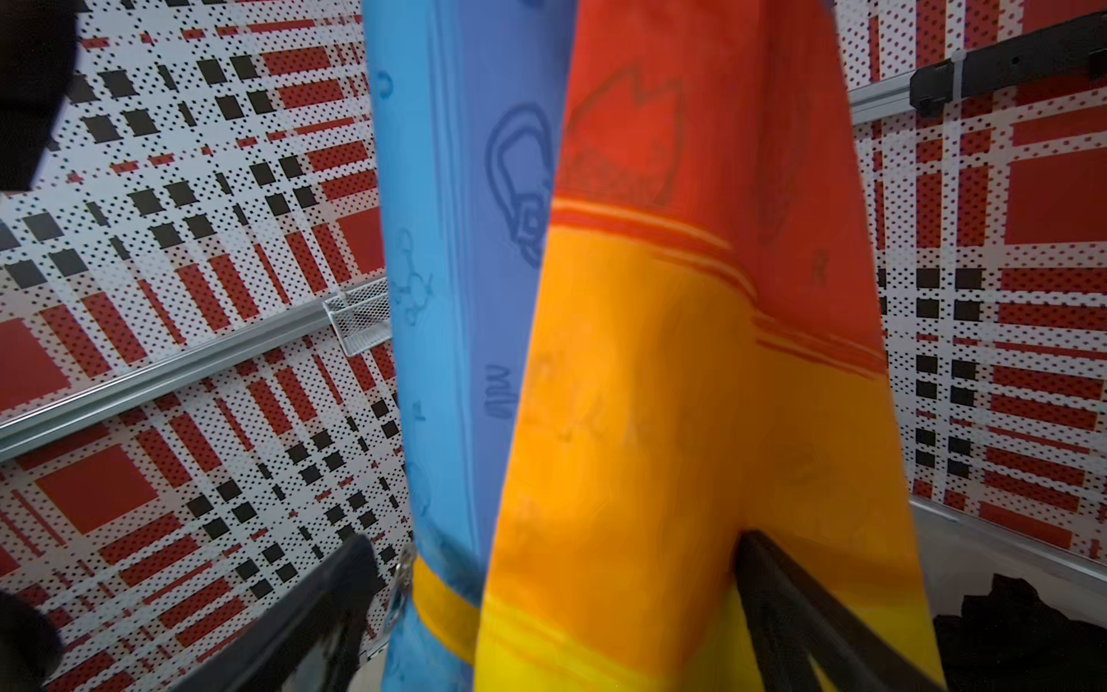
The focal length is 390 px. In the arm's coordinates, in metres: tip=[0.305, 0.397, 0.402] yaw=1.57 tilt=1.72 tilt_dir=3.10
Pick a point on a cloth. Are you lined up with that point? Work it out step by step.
Cloth: pixel (712, 162)
Where the gripper would land if lowered straight down: (555, 560)
Offset right in the image ≈ 0.049 m
Offset up in the image ≈ -0.004 m
Image right, in the arm's axes = (cos(yaw), sin(yaw)) = (cos(1.57), sin(1.57)) = (0.001, 1.000)
Image up, in the arm's axes = (-sin(yaw), cos(yaw)) = (-1.000, 0.001)
Move = offset right × image right + offset up × image up = 0.049 × (0.001, 1.000) + (-0.004) × (-1.000, 0.001) = (0.004, 0.049) m
New position = tip + move = (0.305, 0.397) + (0.004, 0.049) = (0.309, 0.446) m
Length of the move = √(0.004² + 0.049²) = 0.049 m
Lined up (within 0.02 m)? 0.049 ≥ 0.02, so no
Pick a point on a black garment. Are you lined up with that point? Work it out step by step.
Black garment: pixel (1012, 645)
Where the gripper would land if lowered straight down: (555, 560)
Offset right in the image ≈ 0.260 m
Offset up in the image ≈ 0.125 m, ignoring height (the point only appears below the landing spot because of the viewpoint)
Image right, in the arm's axes = (cos(yaw), sin(yaw)) = (cos(1.57), sin(1.57)) = (0.001, 1.000)
Image up, in the arm's axes = (-sin(yaw), cos(yaw)) = (-1.000, 0.001)
Move = offset right × image right + offset up × image up = 0.260 × (0.001, 1.000) + 0.125 × (-1.000, 0.001) = (-0.125, 0.260) m
New position = tip + move = (0.305, 0.397) + (-0.125, 0.260) = (0.180, 0.657) m
Length of the move = √((-0.125)² + 0.260²) = 0.288 m
Lined up (within 0.02 m)? 0.288 ≥ 0.02, so no
